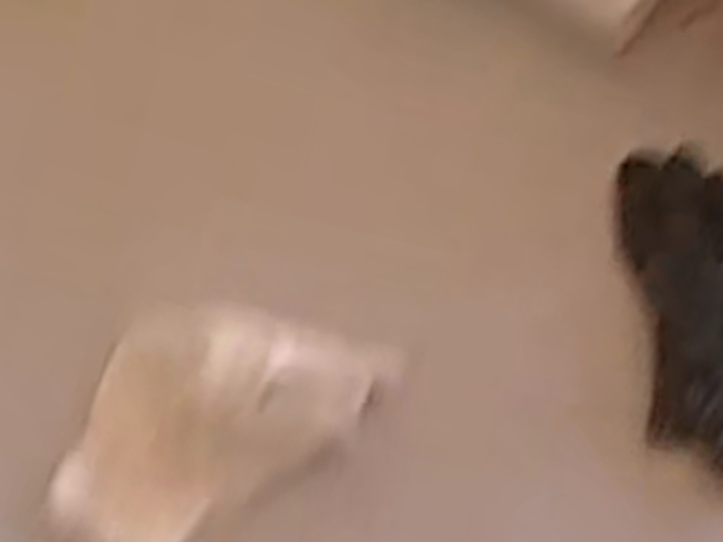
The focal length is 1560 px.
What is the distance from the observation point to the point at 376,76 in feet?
2.721

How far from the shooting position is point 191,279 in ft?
2.750

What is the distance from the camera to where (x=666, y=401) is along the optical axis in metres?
0.759

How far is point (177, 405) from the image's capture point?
30.48 inches

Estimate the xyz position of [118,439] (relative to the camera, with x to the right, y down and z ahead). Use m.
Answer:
(-0.117, 0.082, 0.785)

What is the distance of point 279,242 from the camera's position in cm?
84.4

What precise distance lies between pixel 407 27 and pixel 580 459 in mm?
247

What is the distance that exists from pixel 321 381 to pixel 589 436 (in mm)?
159

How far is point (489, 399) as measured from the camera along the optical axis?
83.6 cm

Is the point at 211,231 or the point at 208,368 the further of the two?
the point at 211,231

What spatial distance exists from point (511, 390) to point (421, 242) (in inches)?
3.68

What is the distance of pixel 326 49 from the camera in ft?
2.747

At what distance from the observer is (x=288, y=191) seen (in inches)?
33.17

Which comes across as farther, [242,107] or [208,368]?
[242,107]

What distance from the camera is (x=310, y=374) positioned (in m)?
0.760

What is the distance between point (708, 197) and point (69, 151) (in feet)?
1.184

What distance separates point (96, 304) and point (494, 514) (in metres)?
0.236

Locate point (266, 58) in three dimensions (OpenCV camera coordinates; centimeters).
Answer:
(-5.1, -11.4, 84.7)

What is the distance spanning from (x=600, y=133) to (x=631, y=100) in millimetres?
24

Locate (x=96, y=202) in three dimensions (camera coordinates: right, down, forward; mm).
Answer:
(-144, -38, 879)
